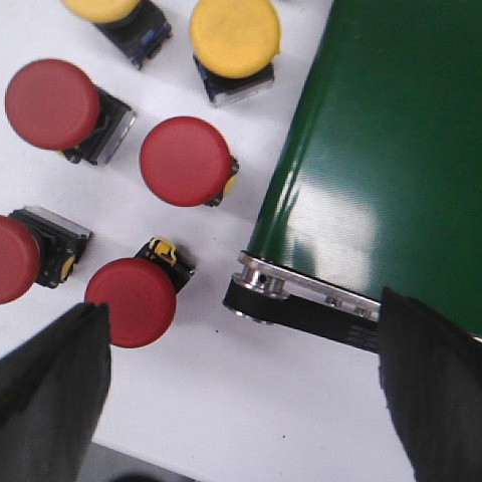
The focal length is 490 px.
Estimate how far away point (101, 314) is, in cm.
10.8
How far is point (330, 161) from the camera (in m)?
0.209
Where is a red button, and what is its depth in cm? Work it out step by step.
Pixel: (53, 105)
Edges: (5, 104), (99, 104)
Size in the image = 99 − 5 = 94 px
True size ≈ 3.7 cm
Distance from the camera = focal length × true size ÷ size in the image = 490 × 3.7 ÷ 94 = 19.3 cm
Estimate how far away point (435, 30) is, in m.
0.207
